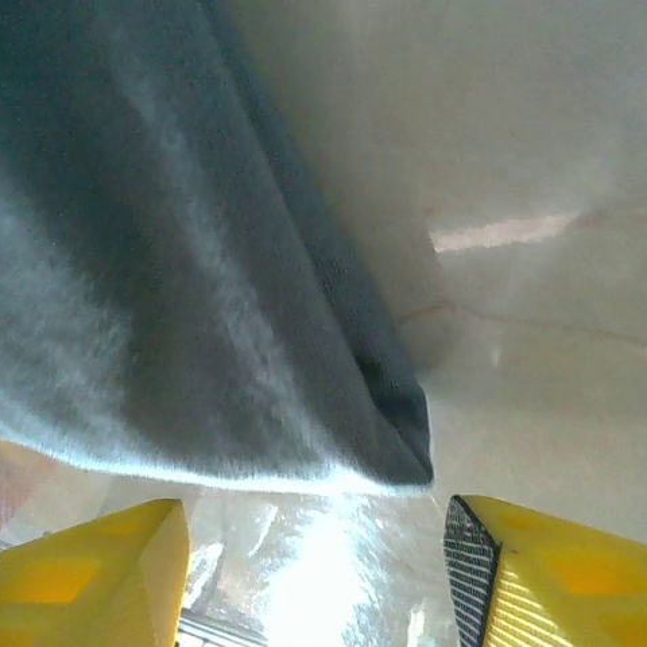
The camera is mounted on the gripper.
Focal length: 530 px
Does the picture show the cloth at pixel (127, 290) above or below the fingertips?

above

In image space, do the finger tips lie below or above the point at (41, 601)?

above

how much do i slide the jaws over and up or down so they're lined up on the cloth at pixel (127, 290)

30 millimetres to the left / 41 millimetres up

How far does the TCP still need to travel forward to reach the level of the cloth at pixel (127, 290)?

9 millimetres

